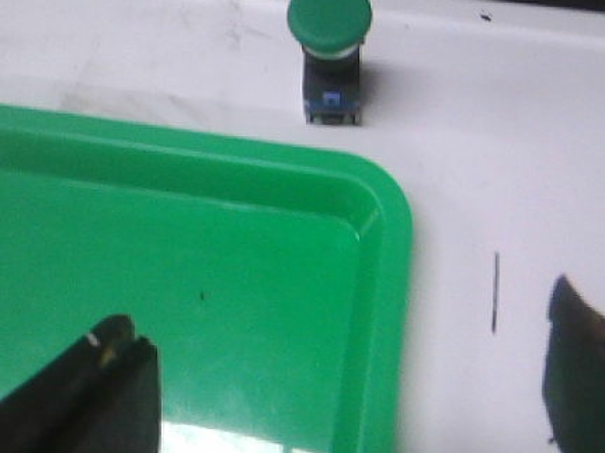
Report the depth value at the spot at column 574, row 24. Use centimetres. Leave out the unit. 37.8
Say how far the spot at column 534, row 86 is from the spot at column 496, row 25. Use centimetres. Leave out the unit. 4.3
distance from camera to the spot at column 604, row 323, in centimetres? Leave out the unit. 10.2
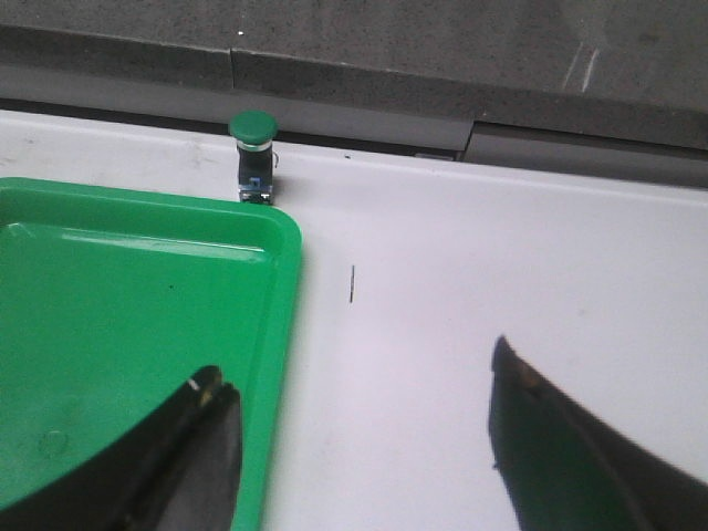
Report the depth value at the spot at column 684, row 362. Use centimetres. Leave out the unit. 42.4
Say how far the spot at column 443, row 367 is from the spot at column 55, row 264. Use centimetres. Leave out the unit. 30.2
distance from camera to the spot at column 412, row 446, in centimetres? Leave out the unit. 35.9
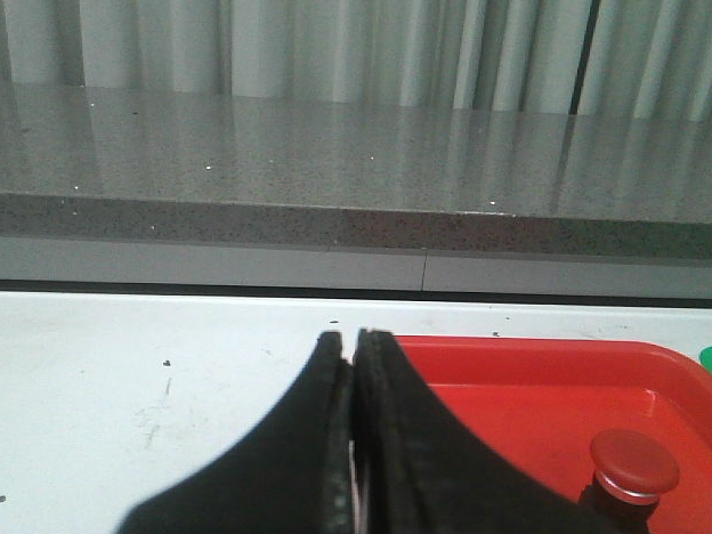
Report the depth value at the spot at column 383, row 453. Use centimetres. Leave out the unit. 8.2
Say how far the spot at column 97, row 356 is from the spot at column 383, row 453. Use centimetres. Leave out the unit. 42.4
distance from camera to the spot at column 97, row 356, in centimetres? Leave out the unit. 44.9
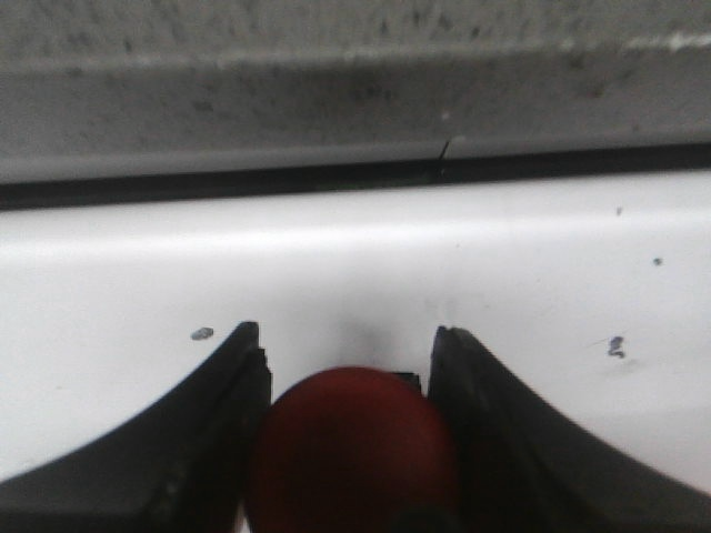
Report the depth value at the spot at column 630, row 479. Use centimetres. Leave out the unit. 6.8
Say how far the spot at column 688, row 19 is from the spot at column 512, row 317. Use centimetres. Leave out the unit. 11.3
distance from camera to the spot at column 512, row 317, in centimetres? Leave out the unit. 20.1
